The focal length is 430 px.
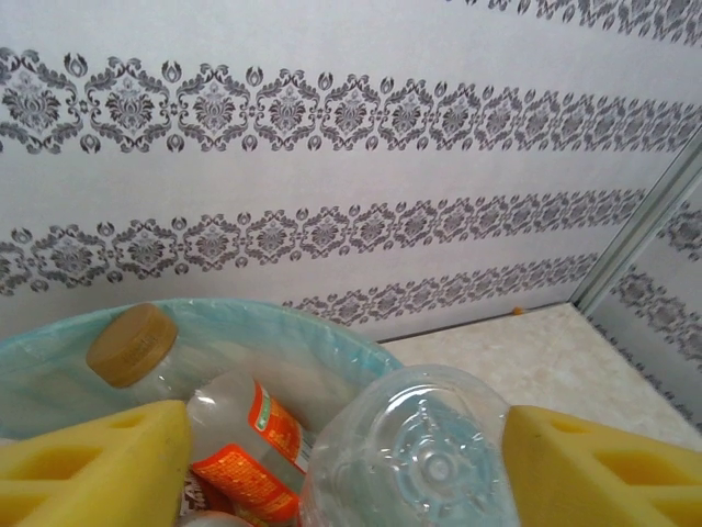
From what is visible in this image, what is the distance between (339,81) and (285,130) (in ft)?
0.199

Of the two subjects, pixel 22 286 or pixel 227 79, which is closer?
pixel 227 79

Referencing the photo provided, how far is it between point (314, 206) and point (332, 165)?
4.9cm

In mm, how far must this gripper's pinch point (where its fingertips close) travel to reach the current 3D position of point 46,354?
180

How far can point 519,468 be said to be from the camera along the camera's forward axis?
0.284 ft

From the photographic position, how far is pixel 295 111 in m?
0.365

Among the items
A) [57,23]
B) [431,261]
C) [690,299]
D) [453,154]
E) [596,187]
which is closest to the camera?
[57,23]

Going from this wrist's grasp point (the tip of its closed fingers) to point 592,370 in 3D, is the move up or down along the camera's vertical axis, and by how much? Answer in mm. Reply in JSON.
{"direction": "down", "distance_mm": 132}

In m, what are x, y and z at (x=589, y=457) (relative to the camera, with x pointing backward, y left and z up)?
(-0.068, -0.039, -0.030)

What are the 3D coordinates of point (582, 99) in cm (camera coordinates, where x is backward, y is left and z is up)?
(-49.2, -27.6, 19.3)

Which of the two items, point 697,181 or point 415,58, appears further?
point 697,181

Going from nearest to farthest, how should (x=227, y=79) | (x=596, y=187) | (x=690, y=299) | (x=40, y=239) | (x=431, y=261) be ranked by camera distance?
(x=227, y=79) < (x=40, y=239) < (x=431, y=261) < (x=596, y=187) < (x=690, y=299)

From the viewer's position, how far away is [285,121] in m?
0.368

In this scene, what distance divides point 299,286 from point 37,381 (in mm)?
324

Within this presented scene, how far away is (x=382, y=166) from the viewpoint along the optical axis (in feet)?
1.452

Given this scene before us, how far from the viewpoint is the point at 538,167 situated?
543 millimetres

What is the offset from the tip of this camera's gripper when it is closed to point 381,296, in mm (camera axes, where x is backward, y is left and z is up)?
(-497, -50, -6)

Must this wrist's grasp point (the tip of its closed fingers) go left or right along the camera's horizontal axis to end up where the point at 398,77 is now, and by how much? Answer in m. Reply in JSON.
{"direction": "right", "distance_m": 0.048}

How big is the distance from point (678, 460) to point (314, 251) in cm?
42.9

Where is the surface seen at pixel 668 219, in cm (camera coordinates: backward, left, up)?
(-69.3, -52.8, 7.8)

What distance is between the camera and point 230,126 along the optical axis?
0.351 meters

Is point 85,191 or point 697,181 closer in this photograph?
point 85,191

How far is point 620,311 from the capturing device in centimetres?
78.5

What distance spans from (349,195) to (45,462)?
39.9cm

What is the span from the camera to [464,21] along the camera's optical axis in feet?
1.218

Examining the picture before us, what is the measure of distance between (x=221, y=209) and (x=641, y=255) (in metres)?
0.717

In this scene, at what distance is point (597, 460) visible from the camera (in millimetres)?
67
